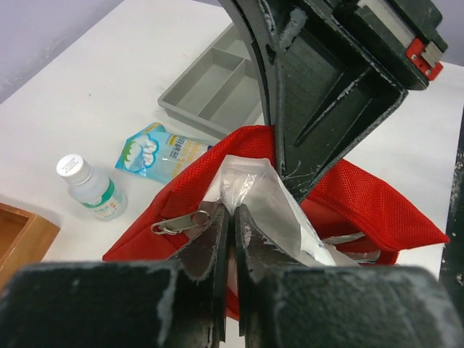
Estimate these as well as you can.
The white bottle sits 31.0 cm from the camera.
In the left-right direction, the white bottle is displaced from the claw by 15.7 cm to the left.
